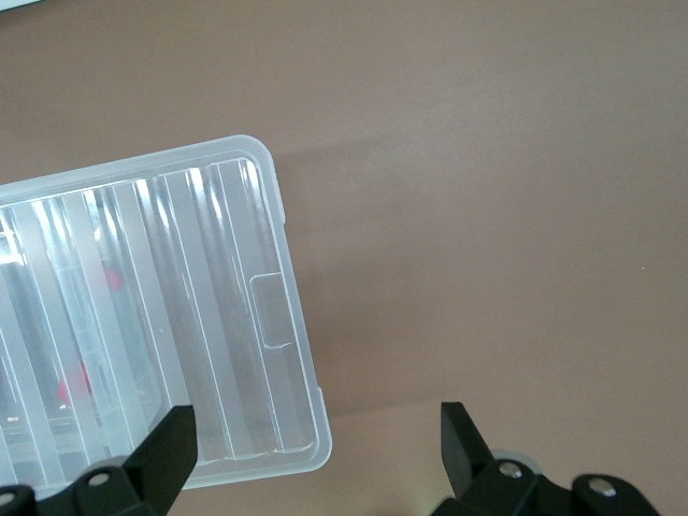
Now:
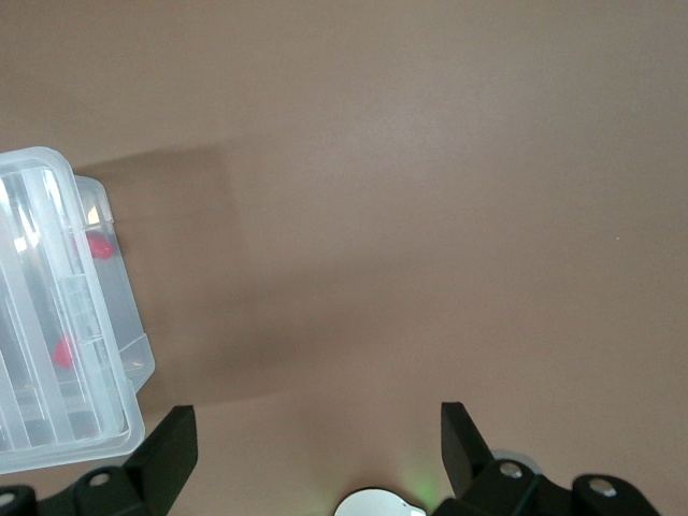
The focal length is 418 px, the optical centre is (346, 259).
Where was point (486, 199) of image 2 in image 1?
[507, 229]
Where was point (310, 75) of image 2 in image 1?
[326, 103]
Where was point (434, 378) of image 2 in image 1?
hidden
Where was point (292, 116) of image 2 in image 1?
[308, 145]
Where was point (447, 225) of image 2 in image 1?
[467, 255]
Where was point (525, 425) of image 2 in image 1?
[548, 461]
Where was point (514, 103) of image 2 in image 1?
[536, 131]
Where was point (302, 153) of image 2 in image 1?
[318, 182]
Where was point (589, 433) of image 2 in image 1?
[616, 470]
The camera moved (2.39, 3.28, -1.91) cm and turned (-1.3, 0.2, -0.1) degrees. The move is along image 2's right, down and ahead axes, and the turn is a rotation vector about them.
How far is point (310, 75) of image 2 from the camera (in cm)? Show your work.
Same point in image 1: (326, 103)
Lens distortion: small
With the camera's turn undone = (326, 103) rotated by (1.3, -0.2, 0.1) degrees = (325, 92)
Parallax in y = 92 - 75 = 17 px
Pixels from centre = 92 - 259 = -167 px
Depth = (focal length · move down - pixels from centre · move ahead) / parallax = (418 · 3.28 - (-167) · (-1.91)) / 17 = (1371.04 - 318.97) / 17 = 1052.07 / 17 = 61.9 cm
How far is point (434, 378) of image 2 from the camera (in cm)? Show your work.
Same point in image 1: hidden, so can't triangulate
Depth by eye ≈ 68.6 cm
